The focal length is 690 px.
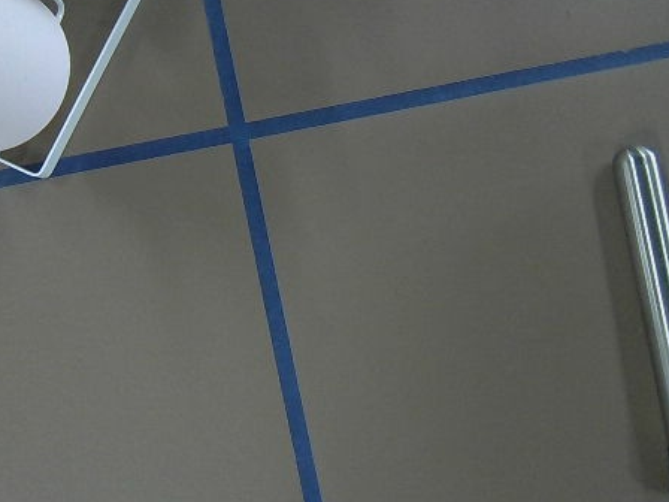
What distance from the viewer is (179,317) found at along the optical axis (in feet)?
1.301

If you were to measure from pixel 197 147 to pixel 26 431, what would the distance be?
18.6 cm

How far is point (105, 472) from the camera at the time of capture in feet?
1.296

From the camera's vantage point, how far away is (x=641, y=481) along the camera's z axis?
1.369 feet

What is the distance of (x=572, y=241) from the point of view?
0.412 m

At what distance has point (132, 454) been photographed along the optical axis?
39.6 centimetres

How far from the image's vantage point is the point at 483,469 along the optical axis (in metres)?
0.411

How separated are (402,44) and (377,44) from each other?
0.049 feet

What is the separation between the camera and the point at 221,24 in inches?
15.55

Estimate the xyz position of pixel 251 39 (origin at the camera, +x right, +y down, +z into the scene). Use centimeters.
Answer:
(-4.8, -12.2, 39.7)

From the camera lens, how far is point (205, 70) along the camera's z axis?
1.296 feet

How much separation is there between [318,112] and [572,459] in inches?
9.89

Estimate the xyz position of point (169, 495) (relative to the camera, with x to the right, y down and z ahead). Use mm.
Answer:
(-93, 138, 398)

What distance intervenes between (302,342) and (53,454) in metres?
0.153

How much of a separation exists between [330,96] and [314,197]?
60 mm

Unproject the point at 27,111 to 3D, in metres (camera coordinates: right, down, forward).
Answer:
(-0.131, -0.059, 0.292)

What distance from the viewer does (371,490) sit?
1.333 ft
